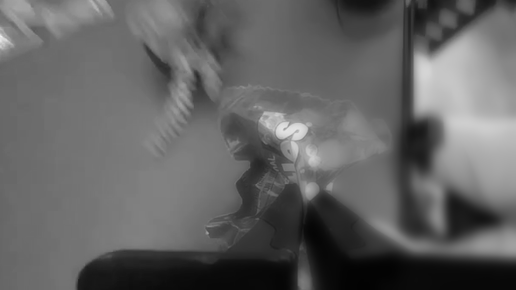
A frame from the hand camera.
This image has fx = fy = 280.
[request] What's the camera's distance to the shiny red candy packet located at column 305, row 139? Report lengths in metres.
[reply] 0.103 metres
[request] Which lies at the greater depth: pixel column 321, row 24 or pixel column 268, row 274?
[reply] Pixel column 321, row 24
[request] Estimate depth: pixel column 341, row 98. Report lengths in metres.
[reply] 0.424 metres
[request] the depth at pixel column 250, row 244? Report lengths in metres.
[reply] 0.062 metres
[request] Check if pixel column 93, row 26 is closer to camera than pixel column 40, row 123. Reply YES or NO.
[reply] NO
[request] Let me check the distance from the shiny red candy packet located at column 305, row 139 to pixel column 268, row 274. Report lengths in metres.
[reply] 0.071 metres
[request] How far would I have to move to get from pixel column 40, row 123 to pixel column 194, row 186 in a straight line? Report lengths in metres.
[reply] 0.187 metres
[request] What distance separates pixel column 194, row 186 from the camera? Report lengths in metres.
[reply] 0.329 metres
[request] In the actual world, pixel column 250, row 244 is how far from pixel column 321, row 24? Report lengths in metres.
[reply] 0.480 metres
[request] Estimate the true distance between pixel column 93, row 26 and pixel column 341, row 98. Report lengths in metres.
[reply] 0.364 metres
